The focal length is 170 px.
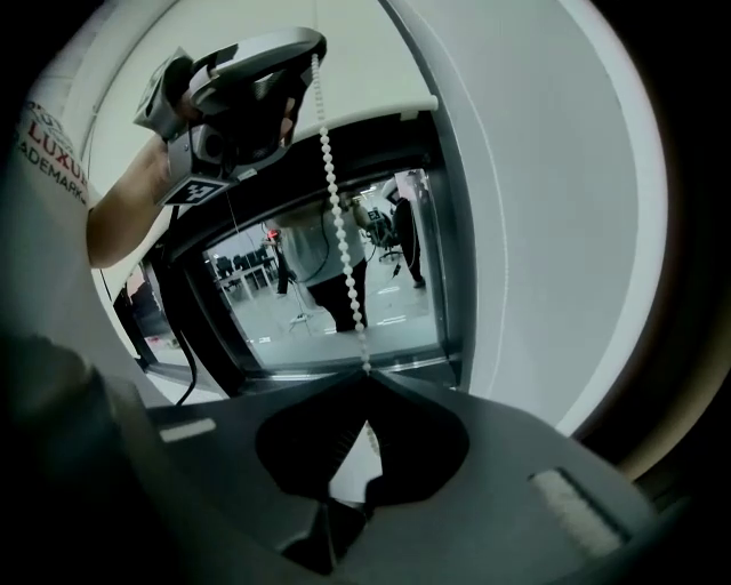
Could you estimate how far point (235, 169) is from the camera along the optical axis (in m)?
0.109

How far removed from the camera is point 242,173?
117 millimetres

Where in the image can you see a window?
[400, 290]
